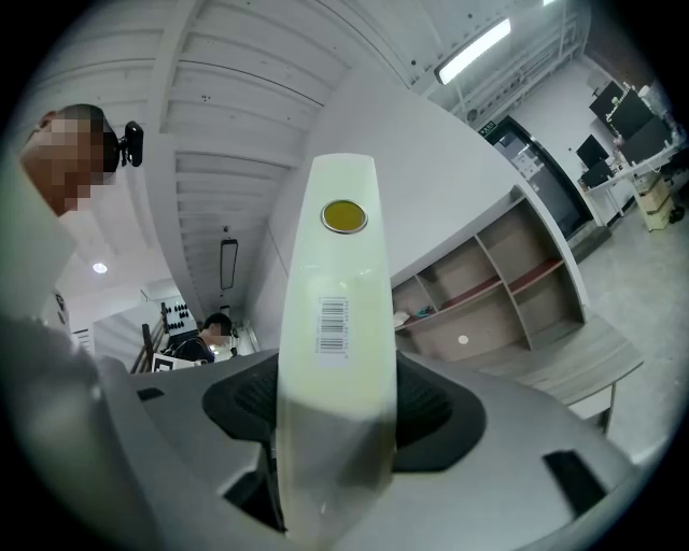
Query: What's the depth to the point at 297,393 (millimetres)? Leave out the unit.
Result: 66
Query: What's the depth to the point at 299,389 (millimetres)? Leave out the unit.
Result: 67
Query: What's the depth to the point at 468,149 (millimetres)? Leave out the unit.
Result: 549
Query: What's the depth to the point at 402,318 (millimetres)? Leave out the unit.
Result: 887
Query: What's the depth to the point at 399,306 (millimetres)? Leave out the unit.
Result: 956
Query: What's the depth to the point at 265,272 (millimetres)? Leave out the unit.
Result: 2451
